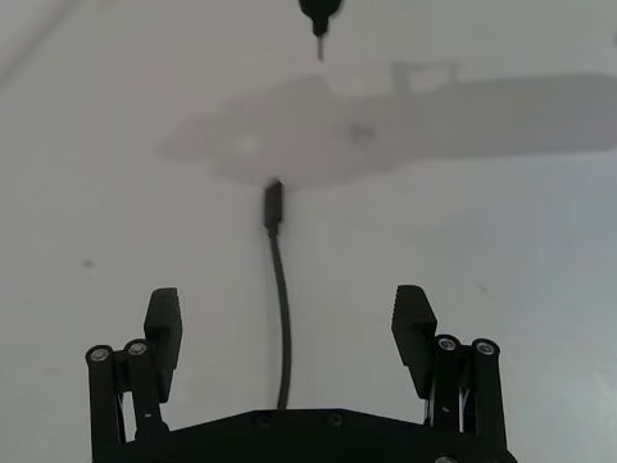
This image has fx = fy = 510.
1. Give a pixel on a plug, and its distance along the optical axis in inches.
[273, 204], 12.1in
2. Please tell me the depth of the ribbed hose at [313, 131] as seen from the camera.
Not found
